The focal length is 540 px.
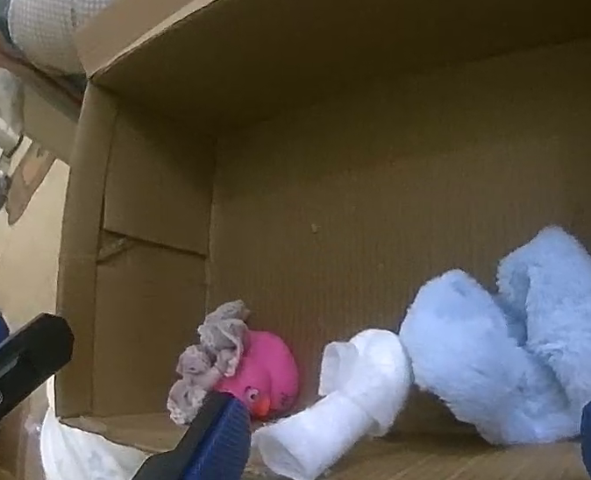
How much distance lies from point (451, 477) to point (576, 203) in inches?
5.29

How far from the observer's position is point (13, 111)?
0.854 metres

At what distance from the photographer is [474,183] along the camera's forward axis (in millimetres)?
239

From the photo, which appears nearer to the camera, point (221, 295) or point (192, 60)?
point (192, 60)

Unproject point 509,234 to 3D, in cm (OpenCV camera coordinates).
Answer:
(9.3, -0.3, 22.3)

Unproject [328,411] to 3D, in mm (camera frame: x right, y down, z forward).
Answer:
(9, 52, 160)

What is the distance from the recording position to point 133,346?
0.287m

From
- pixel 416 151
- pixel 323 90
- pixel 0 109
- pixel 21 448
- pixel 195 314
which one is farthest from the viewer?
pixel 21 448

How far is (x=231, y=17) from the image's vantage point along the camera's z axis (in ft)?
0.756

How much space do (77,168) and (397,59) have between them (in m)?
0.176

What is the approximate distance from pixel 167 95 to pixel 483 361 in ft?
0.761

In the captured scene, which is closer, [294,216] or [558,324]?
[558,324]

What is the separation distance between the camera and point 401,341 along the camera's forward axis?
183mm

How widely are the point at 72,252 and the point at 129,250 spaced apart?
0.125 feet

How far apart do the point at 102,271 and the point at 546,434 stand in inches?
9.00

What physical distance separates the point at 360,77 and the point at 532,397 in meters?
0.188

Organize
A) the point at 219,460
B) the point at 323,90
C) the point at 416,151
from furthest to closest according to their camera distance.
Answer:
the point at 323,90 > the point at 416,151 > the point at 219,460

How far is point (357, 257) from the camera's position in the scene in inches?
10.65

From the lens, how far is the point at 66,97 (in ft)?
2.035

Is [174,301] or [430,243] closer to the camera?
[430,243]

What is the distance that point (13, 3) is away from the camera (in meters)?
0.522

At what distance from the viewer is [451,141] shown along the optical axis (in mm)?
252

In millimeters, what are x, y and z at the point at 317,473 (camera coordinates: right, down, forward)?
(4, 67, 146)
